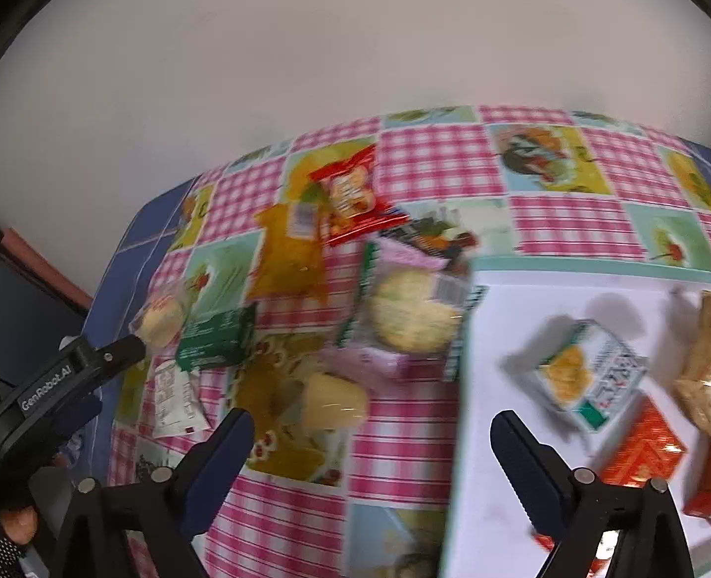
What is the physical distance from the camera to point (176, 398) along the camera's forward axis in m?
0.224

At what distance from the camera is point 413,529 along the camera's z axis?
0.140 m

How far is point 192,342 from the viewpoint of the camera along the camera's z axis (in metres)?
0.233

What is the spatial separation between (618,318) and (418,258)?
157mm

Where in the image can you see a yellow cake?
(333, 403)

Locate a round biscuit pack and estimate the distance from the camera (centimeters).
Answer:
(411, 311), 16.4 centimeters

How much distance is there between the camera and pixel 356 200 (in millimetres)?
241

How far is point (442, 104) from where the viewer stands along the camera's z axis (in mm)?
336

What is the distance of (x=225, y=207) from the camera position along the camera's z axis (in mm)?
380

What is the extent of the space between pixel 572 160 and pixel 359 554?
1.299 ft

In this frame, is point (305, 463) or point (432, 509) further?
point (305, 463)

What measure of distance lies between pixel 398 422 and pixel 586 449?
0.412 ft

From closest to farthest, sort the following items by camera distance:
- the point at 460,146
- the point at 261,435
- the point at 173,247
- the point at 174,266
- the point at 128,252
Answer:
the point at 261,435 → the point at 460,146 → the point at 174,266 → the point at 173,247 → the point at 128,252

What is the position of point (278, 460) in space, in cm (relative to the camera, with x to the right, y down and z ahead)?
(-5.7, 12.1, 18.9)

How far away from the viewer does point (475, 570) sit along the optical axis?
0.110 metres

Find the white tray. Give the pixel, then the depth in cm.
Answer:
(482, 469), 14.5 cm

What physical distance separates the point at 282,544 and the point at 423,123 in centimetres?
43.8

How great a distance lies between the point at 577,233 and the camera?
0.205 m

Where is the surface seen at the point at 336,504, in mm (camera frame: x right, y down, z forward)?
(-14, 138, 162)

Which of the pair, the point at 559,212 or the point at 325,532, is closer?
the point at 325,532
